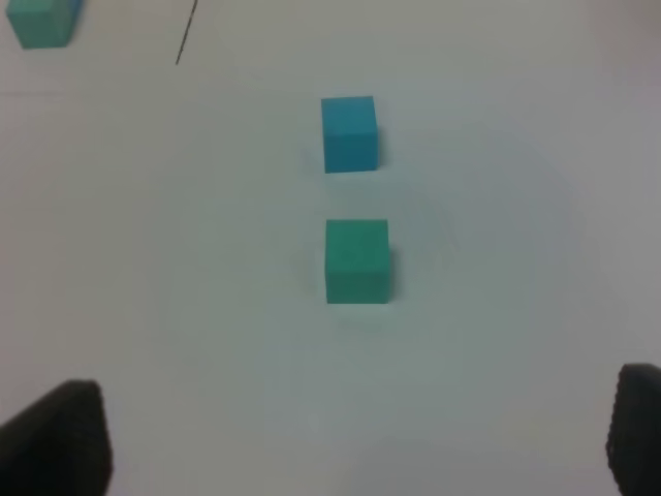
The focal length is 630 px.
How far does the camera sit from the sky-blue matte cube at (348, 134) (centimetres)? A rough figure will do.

46

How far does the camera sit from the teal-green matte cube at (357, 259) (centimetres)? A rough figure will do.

39

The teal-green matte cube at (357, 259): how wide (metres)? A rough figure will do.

0.04

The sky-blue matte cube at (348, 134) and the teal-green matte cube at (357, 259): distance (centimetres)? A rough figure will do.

11

